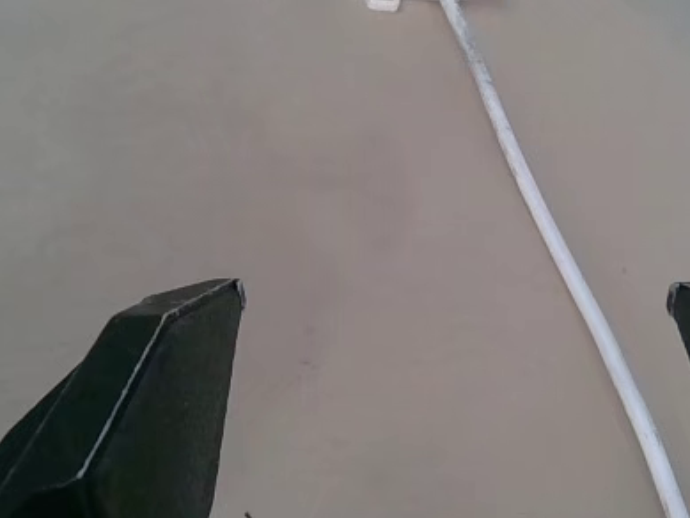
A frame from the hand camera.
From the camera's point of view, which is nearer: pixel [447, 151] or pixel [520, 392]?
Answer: pixel [520, 392]
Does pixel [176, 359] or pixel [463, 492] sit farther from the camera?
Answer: pixel [463, 492]
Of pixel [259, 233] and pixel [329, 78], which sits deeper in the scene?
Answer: pixel [329, 78]
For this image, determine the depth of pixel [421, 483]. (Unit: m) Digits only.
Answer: 0.217
